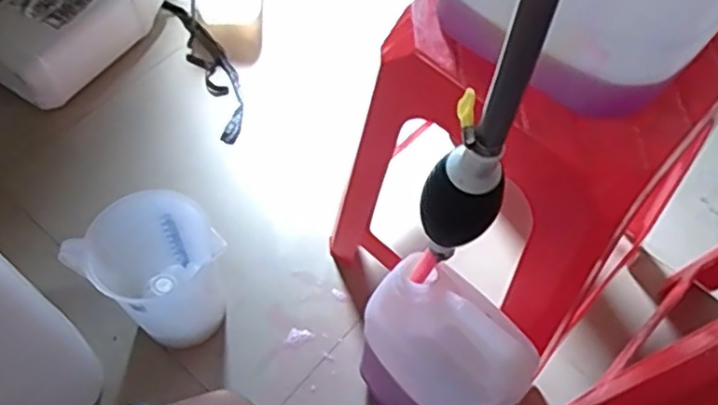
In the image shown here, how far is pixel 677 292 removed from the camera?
0.869m

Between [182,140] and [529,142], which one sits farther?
[182,140]

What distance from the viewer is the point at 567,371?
951mm

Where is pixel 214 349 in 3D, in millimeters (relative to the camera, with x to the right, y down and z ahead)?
(-210, 213, 938)

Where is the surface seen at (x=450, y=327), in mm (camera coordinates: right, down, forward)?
(91, 123, 639)

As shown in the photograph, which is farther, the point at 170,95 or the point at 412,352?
the point at 170,95

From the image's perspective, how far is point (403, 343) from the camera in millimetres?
682

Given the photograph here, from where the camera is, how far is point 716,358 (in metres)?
0.563

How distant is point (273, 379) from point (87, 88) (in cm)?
65.5

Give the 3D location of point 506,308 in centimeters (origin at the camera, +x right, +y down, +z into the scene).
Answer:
(16.7, 12.0, 73.2)

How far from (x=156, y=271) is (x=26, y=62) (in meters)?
0.473

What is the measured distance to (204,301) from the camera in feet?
2.767

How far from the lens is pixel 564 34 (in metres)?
0.481

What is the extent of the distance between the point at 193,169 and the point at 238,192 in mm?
88

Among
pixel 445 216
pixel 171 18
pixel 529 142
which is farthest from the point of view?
pixel 171 18

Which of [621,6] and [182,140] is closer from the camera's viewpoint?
[621,6]

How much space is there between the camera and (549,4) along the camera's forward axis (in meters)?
0.319

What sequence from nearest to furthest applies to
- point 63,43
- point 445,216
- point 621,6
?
point 621,6 < point 445,216 < point 63,43

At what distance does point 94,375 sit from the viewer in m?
0.868

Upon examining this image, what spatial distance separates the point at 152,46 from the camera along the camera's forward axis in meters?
1.242

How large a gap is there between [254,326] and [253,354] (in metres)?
0.041

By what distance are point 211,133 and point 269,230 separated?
20.2 cm

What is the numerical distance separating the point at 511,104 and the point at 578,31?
14.1 centimetres
